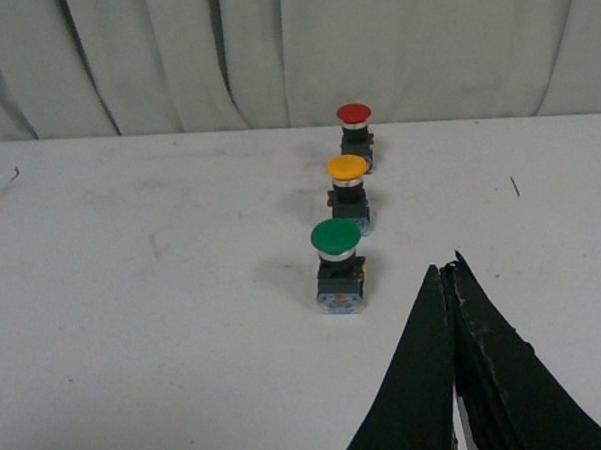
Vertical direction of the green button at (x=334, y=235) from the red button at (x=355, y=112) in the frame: down
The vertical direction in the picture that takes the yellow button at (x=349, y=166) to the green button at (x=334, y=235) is down.
